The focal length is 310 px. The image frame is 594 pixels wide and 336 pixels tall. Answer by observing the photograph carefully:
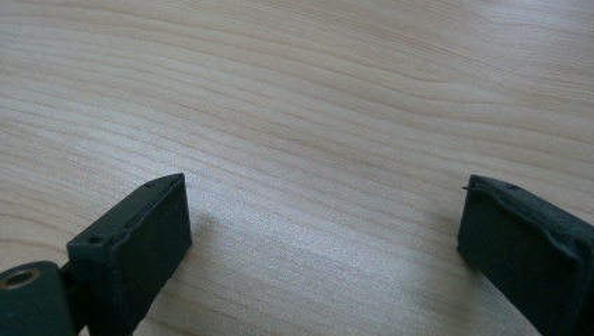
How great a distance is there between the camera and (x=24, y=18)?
14.8 centimetres

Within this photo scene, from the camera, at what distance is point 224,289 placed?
0.314 feet

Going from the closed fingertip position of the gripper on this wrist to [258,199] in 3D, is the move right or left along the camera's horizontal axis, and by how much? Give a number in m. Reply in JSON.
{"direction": "left", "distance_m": 0.022}

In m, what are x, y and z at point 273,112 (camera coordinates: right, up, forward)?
(-0.009, 0.023, 0.125)

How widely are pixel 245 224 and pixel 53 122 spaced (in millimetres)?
91

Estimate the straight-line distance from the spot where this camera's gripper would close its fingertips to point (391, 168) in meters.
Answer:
0.028

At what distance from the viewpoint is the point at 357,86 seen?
0.431 feet

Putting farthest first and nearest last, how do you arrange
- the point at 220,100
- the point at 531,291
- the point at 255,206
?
the point at 220,100 > the point at 255,206 > the point at 531,291

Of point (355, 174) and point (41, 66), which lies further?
point (41, 66)

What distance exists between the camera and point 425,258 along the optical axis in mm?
100

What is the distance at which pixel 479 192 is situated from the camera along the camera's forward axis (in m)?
0.080

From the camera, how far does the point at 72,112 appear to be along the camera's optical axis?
0.125 meters

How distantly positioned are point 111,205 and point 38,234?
25mm

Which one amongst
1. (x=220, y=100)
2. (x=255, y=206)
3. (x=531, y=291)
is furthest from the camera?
(x=220, y=100)

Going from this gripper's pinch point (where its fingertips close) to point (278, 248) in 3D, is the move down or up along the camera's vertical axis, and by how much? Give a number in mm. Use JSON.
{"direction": "down", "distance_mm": 18}

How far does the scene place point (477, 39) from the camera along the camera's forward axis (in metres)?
0.144

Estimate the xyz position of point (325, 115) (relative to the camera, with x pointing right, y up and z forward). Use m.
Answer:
(0.012, 0.022, 0.125)

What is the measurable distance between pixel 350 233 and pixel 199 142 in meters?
0.067

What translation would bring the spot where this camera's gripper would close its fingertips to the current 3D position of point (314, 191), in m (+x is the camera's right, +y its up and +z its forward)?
(-0.002, 0.000, -0.002)

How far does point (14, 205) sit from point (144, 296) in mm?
80

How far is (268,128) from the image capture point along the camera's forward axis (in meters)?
0.122

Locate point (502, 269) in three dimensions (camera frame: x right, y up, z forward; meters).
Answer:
(0.051, -0.025, 0.074)

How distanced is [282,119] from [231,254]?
0.056 meters

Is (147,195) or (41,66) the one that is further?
(41,66)

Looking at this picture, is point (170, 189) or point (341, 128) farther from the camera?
point (341, 128)

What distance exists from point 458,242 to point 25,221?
5.81 inches

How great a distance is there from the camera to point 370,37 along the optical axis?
14.4 centimetres
